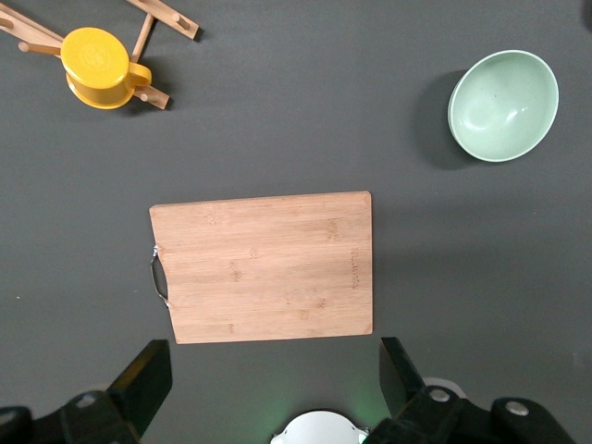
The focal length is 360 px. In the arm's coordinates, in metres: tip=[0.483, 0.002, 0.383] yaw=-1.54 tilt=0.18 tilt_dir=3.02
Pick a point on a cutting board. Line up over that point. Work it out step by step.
Cutting board: pixel (263, 266)
Spot straight below the gripper: (298, 201)
Gap right in the image ~ -0.057 m
Gap up in the image ~ -0.103 m
Image right, in the arm's axes = (cos(yaw), sin(yaw)) = (cos(-1.54), sin(-1.54)) = (0.031, -1.000)
Image up, in the arm's axes = (-sin(yaw), cos(yaw)) = (1.000, 0.031)
Move = gap right * image right + gap up * image up = -0.057 * (0.031, -1.000) + (-0.103) * (1.000, 0.031) = (-0.105, 0.054) m
Goal = tip + move = (0.483, 0.002) + (-0.105, 0.054) = (0.378, 0.056) m
Distance to move = sqrt((-0.105)**2 + 0.054**2) = 0.118 m
Lined up before moving (within 0.02 m)? 0.118 >= 0.02, so no
